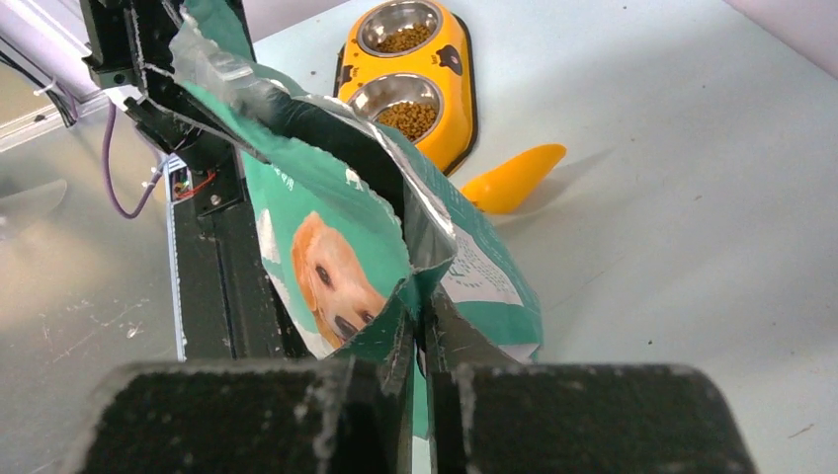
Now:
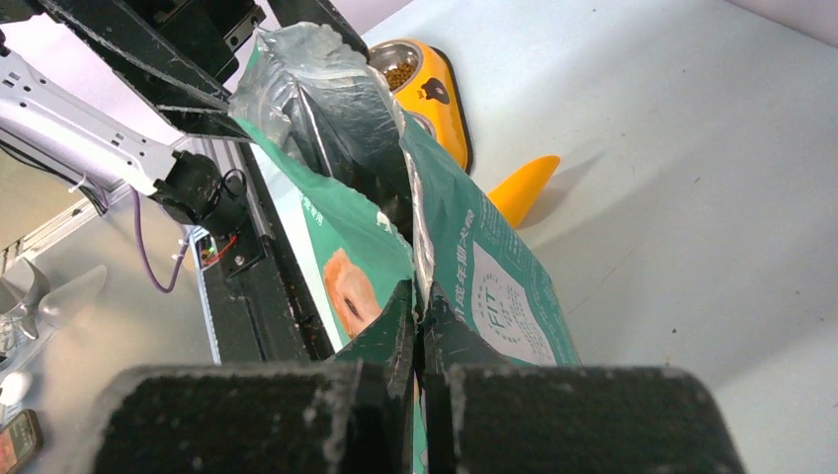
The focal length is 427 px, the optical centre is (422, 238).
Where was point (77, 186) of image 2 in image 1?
[44, 89]
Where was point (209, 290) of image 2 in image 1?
[178, 226]
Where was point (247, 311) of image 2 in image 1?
[216, 254]
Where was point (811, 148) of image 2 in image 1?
[813, 186]
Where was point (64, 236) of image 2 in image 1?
[22, 142]
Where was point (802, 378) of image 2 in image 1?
[764, 407]
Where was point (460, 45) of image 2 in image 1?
[483, 17]
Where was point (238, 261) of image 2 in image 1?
[214, 200]
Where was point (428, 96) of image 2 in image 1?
[442, 63]
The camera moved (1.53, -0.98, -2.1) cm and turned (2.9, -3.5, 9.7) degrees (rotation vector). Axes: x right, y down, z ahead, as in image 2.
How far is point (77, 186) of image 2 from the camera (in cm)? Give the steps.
Match in image 1: (44, 89)
Lens distortion: small
Corrected for the turn = (44, 89) rotated by (-2.9, 3.5, -9.7) degrees = (76, 179)
Shift in y = 179 - 186 = -7 px, too small to triangulate
Depth by eye ≈ 81.0 cm
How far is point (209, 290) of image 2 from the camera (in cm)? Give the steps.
Match in image 1: (178, 226)
Lens distortion: small
Corrected for the turn = (178, 226) rotated by (-2.9, 3.5, -9.7) degrees = (214, 285)
Shift in x = 214 - 209 = 5 px, too small to triangulate
Depth by eye ≈ 63.9 cm
